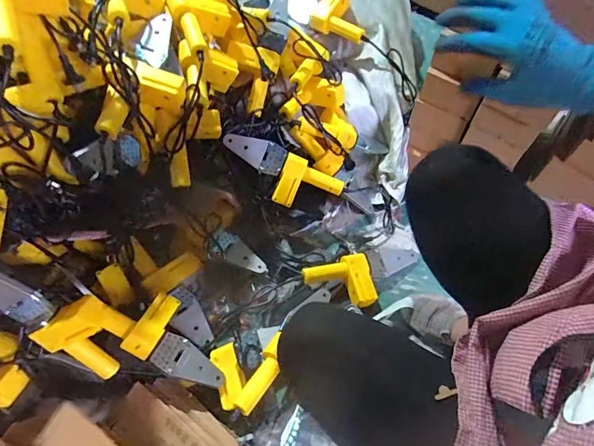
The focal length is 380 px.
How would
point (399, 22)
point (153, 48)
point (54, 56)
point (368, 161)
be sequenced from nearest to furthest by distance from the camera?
point (54, 56), point (153, 48), point (368, 161), point (399, 22)

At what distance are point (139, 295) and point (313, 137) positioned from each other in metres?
0.50

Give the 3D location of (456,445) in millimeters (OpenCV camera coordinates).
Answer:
(170, 237, 395)

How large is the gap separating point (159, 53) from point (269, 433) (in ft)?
2.39

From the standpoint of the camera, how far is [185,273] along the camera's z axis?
2.596 ft

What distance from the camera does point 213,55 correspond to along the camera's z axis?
0.77 m

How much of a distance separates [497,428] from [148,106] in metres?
0.72

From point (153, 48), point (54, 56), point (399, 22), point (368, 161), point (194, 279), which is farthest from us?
point (399, 22)

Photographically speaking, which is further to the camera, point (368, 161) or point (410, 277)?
point (368, 161)

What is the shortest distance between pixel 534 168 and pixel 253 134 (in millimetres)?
624

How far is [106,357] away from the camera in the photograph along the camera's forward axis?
67.6 centimetres

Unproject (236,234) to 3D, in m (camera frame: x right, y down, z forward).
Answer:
(-0.131, 0.026, 0.850)

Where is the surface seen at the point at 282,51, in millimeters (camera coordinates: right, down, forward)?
(-32, -402, 900)

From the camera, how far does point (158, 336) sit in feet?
2.23

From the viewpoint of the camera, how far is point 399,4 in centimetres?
108.2

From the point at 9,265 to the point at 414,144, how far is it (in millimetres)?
877

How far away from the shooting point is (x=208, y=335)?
0.79 meters

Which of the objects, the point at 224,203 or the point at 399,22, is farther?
the point at 399,22

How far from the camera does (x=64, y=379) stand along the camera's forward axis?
2.276ft

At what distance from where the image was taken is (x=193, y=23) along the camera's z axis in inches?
29.23

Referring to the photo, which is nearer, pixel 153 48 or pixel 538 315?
pixel 538 315

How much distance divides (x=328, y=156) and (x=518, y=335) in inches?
23.07

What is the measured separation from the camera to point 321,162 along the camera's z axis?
2.956ft
